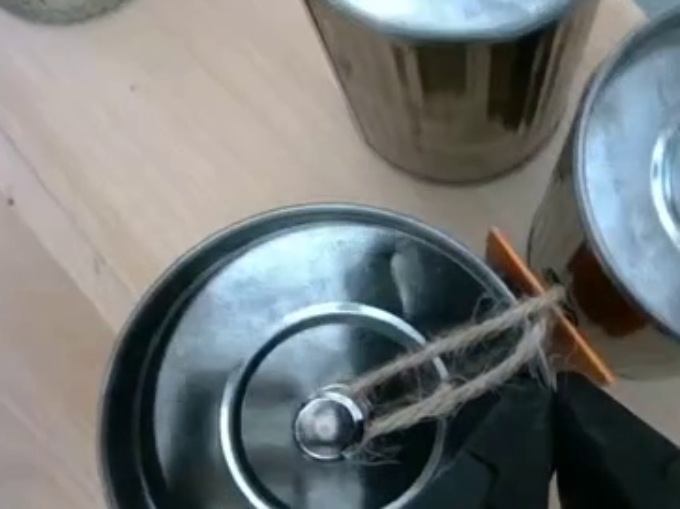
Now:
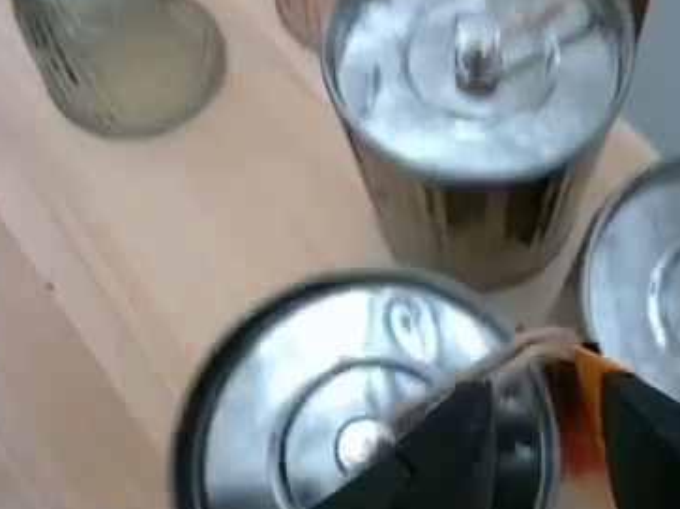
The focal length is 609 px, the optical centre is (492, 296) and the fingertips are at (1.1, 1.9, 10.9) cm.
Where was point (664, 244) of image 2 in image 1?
[668, 112]
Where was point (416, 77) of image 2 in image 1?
out of view
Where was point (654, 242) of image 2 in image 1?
[657, 110]
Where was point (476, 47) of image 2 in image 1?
out of view
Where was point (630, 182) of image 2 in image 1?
[628, 42]
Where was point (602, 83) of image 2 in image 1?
out of view
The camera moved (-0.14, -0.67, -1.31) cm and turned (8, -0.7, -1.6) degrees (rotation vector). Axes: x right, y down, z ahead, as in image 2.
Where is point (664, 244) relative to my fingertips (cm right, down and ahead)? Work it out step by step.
Match in image 1: (668, 112)
Lens distortion: small
Corrected for the turn = (668, 112) rotated by (-8, 0.7, 1.6) degrees = (674, 206)
Parallax in y = 206 - 244 = -38 px
Pixels from centre = 206 - 296 = -90 px
Depth = (focal length * move down - pixels from centre * move ahead) / parallax = (609 * (-0.67) - (-90) * (-1.31)) / (-38) = (-408.03 - 117.9) / (-38) = -525.93 / (-38) = 13.8 cm
Right of the camera = (x - centre x) * depth / focal length = (664 - 492) * 13.8 / 609 = 3.9 cm
Down from the camera = (y - centre y) * depth / focal length = (244 - 296) * 13.8 / 609 = -1.2 cm
Offset = (right, down, depth) - fingertips = (3.9, -1.2, 13.8) - (1.1, 1.9, 10.9) = (2.8, -3.1, 2.9) cm
Would closing now pinch that exact spot? no
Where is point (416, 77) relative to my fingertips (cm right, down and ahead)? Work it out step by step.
Match in image 1: out of view, so can't triangulate
Estimated depth ≈ 14.4 cm
Right of the camera = (x - centre x) * depth / focal length = (416 - 492) * 14.4 / 609 = -1.8 cm
Down from the camera = (y - centre y) * depth / focal length = (77 - 296) * 14.4 / 609 = -5.2 cm
Offset = (right, down, depth) - fingertips = (-1.8, -5.2, 14.4) - (1.1, 1.9, 10.9) = (-2.9, -7.1, 3.5) cm
Would closing now pinch that exact spot? no
